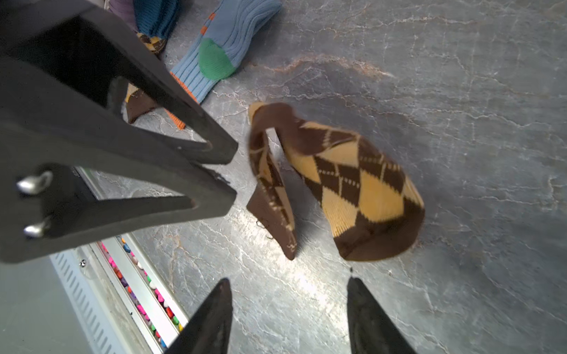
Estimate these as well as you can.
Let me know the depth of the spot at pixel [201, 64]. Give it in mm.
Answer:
Depth: 273 millimetres.
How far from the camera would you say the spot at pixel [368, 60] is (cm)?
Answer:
Depth: 20.9 centimetres.
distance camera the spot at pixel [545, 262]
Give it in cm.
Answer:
That's 15.3 centimetres.
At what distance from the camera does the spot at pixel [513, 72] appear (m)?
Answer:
Approximately 0.166 metres.
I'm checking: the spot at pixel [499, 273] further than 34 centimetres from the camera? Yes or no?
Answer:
No
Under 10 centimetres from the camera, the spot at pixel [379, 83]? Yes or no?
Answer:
No
